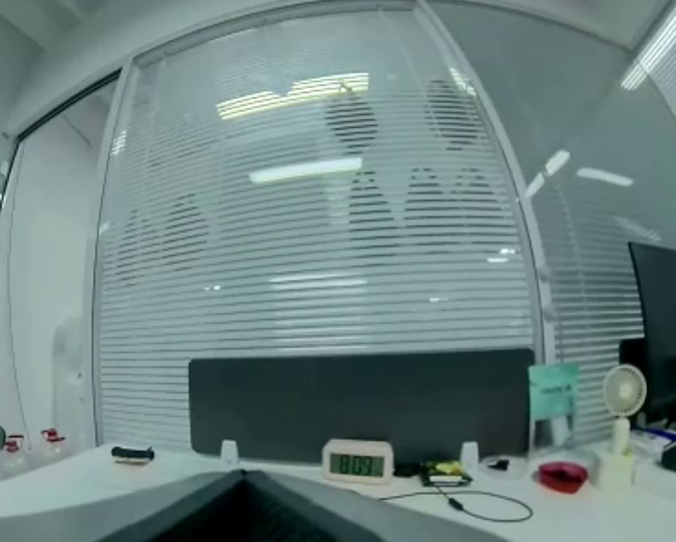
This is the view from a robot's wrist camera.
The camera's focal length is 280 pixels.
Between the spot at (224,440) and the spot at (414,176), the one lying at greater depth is the spot at (414,176).
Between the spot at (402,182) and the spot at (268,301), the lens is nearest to the spot at (268,301).
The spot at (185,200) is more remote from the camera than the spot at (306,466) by 0.242 m.
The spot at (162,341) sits 0.621 m from the camera.
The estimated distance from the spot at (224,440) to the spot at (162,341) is 0.324 m.
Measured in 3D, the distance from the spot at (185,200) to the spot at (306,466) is 0.798 m.
